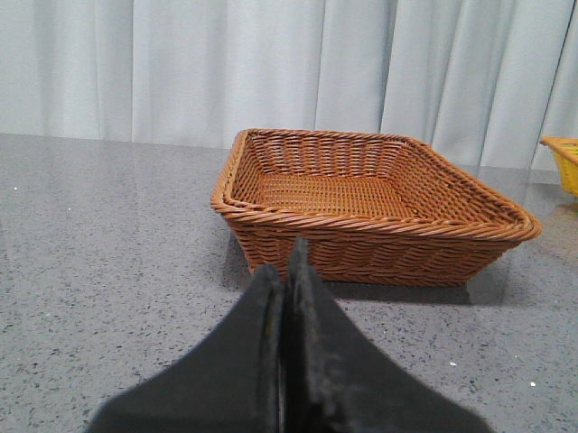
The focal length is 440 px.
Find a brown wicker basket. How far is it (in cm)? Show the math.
Position in the image: (370, 225)
Edges: (210, 199), (536, 218)
Apparent span = √((536 - 210)² + (218 - 199)²) = 327 px
Actual span ≈ 24.0 cm
Distance from the camera = focal length · actual span / apparent span = 440 · 24.0 / 327 = 32.3 cm
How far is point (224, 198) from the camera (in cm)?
32.3
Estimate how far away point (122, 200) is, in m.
0.497
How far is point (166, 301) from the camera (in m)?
0.310
